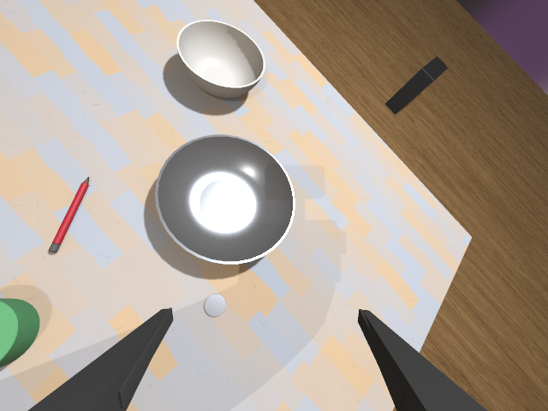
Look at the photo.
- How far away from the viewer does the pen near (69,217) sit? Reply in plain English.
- Depth: 0.271 meters.
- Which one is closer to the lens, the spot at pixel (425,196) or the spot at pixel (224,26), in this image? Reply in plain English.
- That's the spot at pixel (224,26).
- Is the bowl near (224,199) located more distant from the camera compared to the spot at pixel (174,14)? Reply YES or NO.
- NO
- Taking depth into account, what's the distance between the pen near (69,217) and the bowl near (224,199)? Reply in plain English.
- 0.175 meters or so.
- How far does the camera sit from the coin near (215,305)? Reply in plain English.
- The coin near (215,305) sits about 0.294 meters away.
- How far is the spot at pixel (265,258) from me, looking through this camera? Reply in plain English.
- 0.337 meters, roughly.
